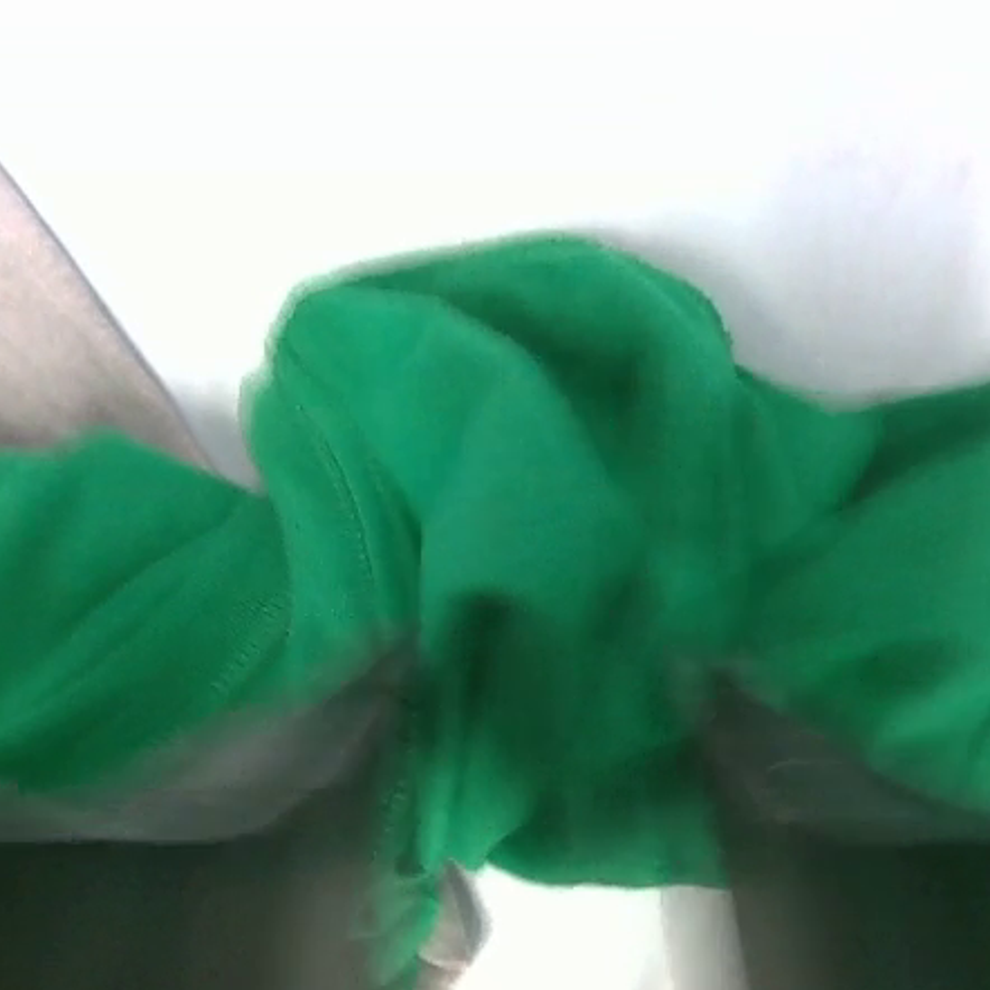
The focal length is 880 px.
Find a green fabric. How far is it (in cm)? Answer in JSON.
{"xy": [525, 469], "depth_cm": 14.2}
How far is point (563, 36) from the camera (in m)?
0.18
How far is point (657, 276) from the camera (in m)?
0.17
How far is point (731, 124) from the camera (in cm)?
16.6
